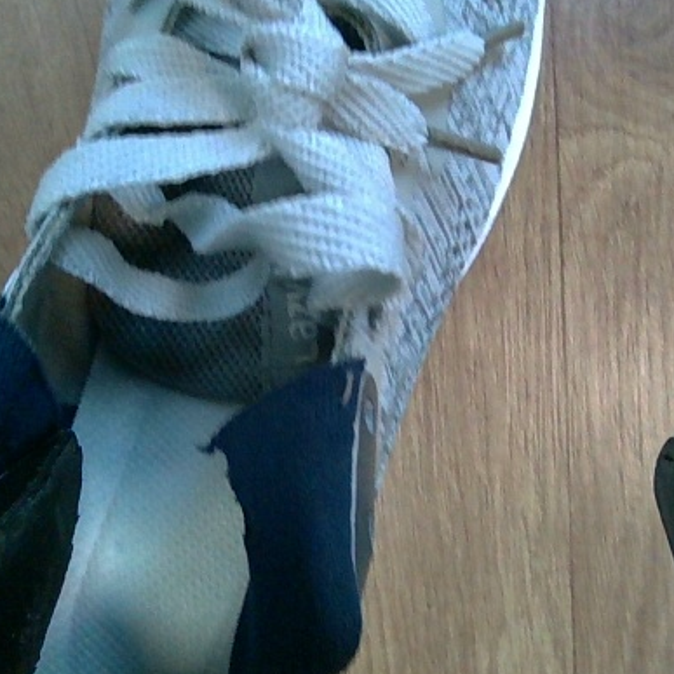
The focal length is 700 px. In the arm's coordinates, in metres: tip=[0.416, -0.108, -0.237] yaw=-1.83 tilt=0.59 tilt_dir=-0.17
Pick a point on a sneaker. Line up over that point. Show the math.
Sneaker: at (330, 84)
Spot straight below the gripper: (366, 456)
Offset right in the image ≈ -0.006 m
Offset up in the image ≈ 0.049 m
Image right, in the arm's axes = (cos(yaw), sin(yaw)) = (cos(-1.83), sin(-1.83)) = (-0.256, -0.967)
Image up, in the arm's axes = (-sin(yaw), cos(yaw)) = (0.967, -0.256)
Move = offset right × image right + offset up × image up = -0.006 × (-0.256, -0.967) + 0.049 × (0.967, -0.256) = (0.049, -0.007) m
Target = tip + move = (0.416, -0.108) + (0.049, -0.007) = (0.465, -0.115) m
Length of the move = √(0.049² + (-0.007)²) = 0.049 m
Lined up before moving (within 0.02 m)? 0.049 ≥ 0.02, so no
